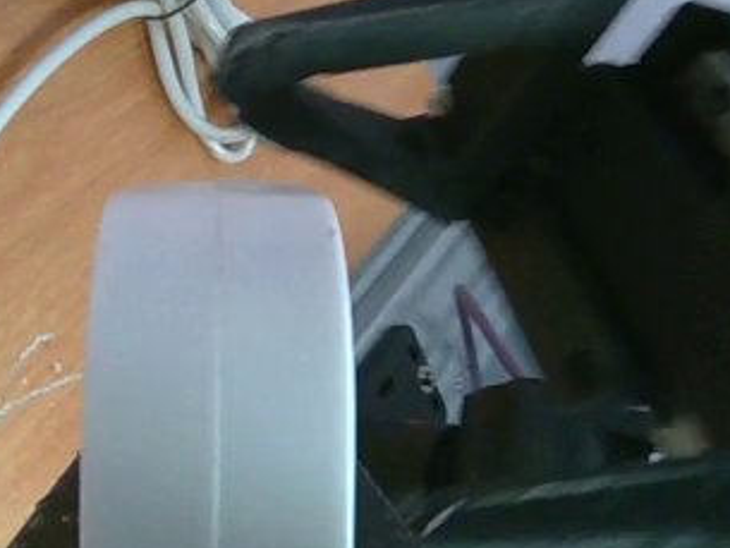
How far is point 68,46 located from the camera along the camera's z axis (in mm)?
346

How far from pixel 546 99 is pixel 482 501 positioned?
0.101m

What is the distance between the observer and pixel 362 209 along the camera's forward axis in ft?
1.758

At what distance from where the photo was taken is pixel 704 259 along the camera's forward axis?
0.173 metres

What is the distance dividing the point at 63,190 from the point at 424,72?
12.17 inches

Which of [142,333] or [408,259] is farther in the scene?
[408,259]

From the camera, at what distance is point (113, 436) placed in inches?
2.52

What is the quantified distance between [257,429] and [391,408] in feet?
1.512

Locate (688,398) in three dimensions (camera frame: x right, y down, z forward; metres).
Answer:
(0.055, 0.021, 0.176)

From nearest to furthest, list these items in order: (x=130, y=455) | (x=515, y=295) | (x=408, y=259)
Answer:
(x=130, y=455) → (x=515, y=295) → (x=408, y=259)

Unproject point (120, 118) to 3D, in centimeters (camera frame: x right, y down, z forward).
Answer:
(-10.4, -6.6, 38.8)

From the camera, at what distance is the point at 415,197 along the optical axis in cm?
20.0

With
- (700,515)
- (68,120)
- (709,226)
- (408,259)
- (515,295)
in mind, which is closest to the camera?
(700,515)

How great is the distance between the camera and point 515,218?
0.204 m

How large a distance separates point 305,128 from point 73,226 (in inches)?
8.49

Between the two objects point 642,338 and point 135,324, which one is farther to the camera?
point 642,338

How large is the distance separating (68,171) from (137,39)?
0.075 meters

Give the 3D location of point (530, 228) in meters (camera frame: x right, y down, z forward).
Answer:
(0.033, -0.010, 0.200)

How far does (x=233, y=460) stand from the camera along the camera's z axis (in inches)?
2.46

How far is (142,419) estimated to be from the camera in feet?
0.209

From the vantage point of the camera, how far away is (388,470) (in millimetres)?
425

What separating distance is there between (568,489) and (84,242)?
291mm

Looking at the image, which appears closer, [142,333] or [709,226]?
[142,333]
